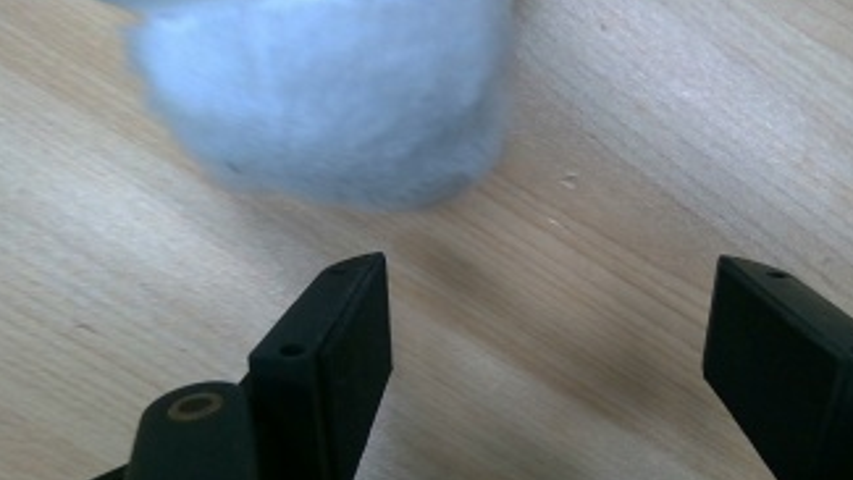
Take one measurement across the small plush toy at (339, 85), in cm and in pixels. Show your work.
Real span ≈ 4.3 cm
Edge pixels: (148, 85), (505, 85)
Span in pixels = 505 - 148 = 357 px
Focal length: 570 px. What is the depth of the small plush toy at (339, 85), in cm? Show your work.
Depth = focal length * real span / span in pixels = 570 * 4.3 / 357 = 6.9 cm
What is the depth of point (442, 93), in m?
0.071
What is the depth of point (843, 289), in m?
0.121
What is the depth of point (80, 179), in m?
0.113
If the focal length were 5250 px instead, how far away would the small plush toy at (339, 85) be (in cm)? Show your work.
Depth = focal length * real span / span in pixels = 5250 * 4.3 / 357 = 63.2 cm
